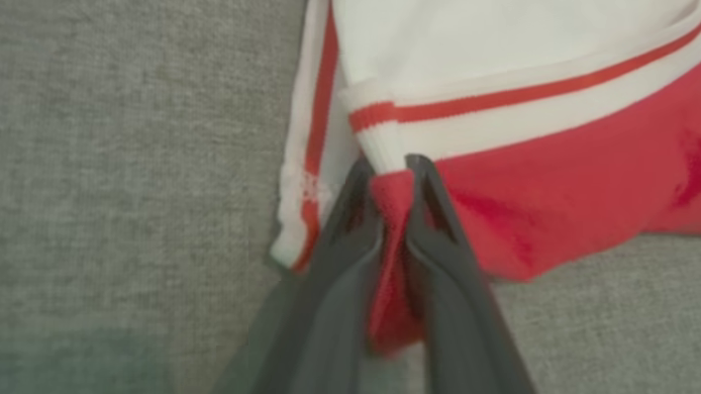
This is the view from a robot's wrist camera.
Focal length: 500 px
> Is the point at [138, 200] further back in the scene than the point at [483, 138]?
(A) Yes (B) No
(B) No
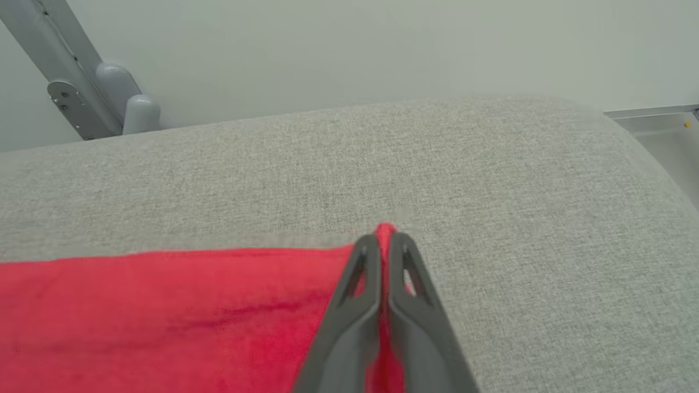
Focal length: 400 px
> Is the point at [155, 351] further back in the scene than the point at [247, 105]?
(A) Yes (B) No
(B) No
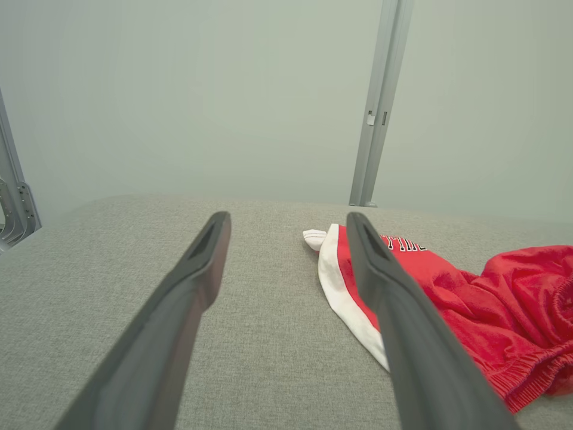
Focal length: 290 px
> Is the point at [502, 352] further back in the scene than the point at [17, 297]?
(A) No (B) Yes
(A) No
